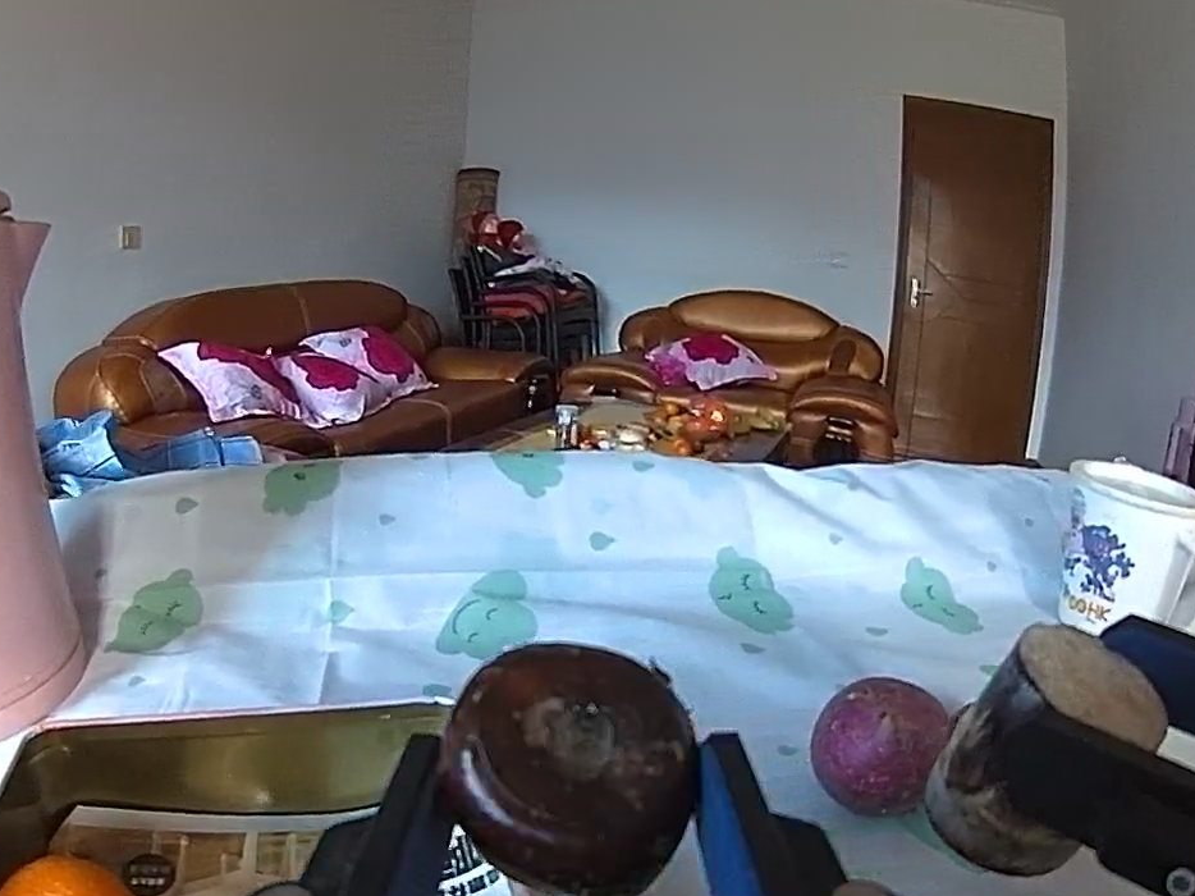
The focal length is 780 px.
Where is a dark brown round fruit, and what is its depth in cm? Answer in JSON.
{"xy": [566, 785], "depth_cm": 10.3}
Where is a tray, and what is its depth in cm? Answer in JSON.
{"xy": [186, 752], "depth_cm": 22.7}
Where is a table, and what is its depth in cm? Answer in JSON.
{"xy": [467, 554], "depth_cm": 41.9}
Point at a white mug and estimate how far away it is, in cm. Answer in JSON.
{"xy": [1132, 558], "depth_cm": 36.1}
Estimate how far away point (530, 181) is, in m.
4.304
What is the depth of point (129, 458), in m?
1.245
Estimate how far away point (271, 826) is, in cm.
23.9
